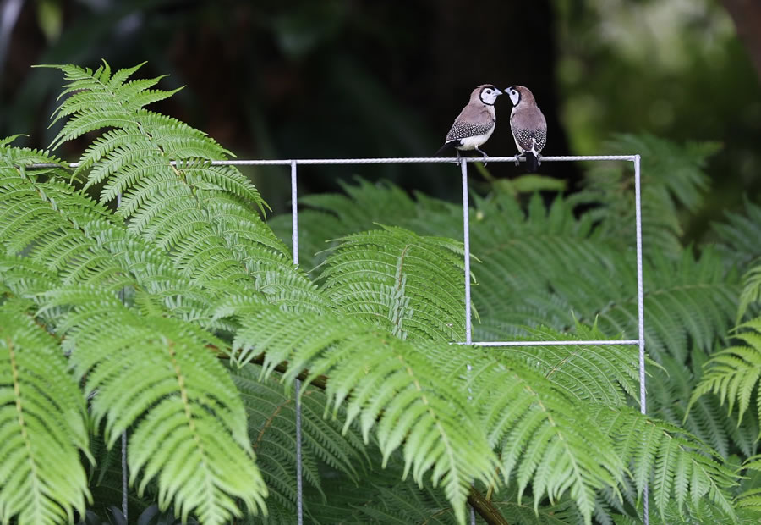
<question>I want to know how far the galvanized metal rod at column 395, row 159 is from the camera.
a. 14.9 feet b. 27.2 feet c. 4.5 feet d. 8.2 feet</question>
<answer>c</answer>
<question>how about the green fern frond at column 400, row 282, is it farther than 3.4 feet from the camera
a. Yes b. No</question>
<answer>a</answer>
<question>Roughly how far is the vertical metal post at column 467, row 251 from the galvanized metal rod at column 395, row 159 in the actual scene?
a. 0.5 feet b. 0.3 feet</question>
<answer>a</answer>
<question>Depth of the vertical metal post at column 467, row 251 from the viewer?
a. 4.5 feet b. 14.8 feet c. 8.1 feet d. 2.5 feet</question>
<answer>a</answer>
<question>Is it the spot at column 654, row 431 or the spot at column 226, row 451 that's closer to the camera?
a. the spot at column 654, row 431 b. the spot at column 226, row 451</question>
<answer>b</answer>
